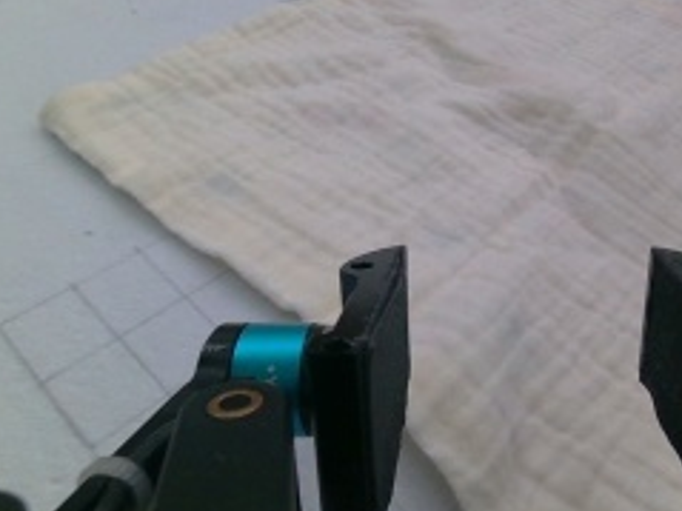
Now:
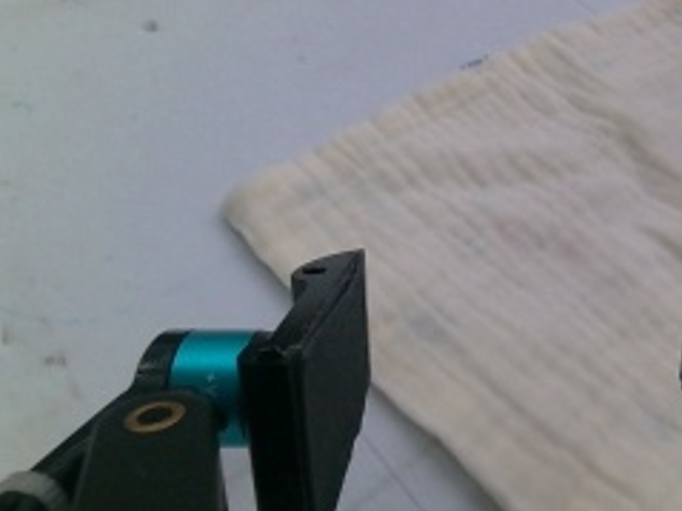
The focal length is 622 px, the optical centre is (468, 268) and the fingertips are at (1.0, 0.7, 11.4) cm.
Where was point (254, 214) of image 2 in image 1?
[66, 116]
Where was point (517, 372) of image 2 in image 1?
[305, 209]
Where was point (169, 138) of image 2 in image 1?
out of view
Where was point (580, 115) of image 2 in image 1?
[392, 28]
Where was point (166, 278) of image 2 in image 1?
out of view
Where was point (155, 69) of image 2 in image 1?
out of view
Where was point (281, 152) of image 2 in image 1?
[100, 74]
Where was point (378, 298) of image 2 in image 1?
[175, 164]
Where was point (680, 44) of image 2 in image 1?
out of view
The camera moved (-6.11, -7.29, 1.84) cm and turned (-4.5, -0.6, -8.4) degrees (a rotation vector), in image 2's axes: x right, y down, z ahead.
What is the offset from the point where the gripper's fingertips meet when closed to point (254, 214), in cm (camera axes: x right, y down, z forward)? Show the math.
In image 1: (66, 116)
Lens distortion: small
Without the rotation = (66, 116) rotated by (4.5, 0.6, 8.4) degrees = (95, 6)
Disparity in y = 6 - 214 = -208 px
Pixels from centre = 6 - 268 = -262 px
Depth = (focal length * move down - pixels from centre * move ahead) / disparity = (622 * (-7.29) - (-262) * 1.84) / (-208) = (-4534.38 - (-482.08)) / (-208) = -4052.3 / (-208) = 19.5 cm
Right of the camera = (x - centre x) * depth / focal length = (254 - 468) * 19.5 / 622 = -6.7 cm
Down from the camera = (y - centre y) * depth / focal length = (214 - 268) * 19.5 / 622 = -1.7 cm
Offset = (right, down, depth) - fingertips = (-6.7, -1.7, 19.5) - (1.0, 0.7, 11.4) = (-7.7, -2.4, 8.1) cm
Between the fingers? no
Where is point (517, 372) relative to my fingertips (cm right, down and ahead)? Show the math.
In image 1: (305, 209)
Lens distortion: small
Without the rotation = (305, 209) rotated by (4.5, 0.6, 8.4) degrees = (324, 137)
Disparity in y = 137 - 372 = -235 px
Pixels from centre = 137 - 268 = -131 px
Depth = (focal length * move down - pixels from centre * move ahead) / disparity = (622 * (-7.29) - (-131) * 1.84) / (-235) = (-4534.38 - (-241.04)) / (-235) = -4293.34 / (-235) = 18.3 cm
Right of the camera = (x - centre x) * depth / focal length = (517 - 468) * 18.3 / 622 = 1.4 cm
Down from the camera = (y - centre y) * depth / focal length = (372 - 268) * 18.3 / 622 = 3.1 cm
Offset = (right, down, depth) - fingertips = (1.4, 3.1, 18.3) - (1.0, 0.7, 11.4) = (0.4, 2.4, 6.9) cm
Between the fingers? no
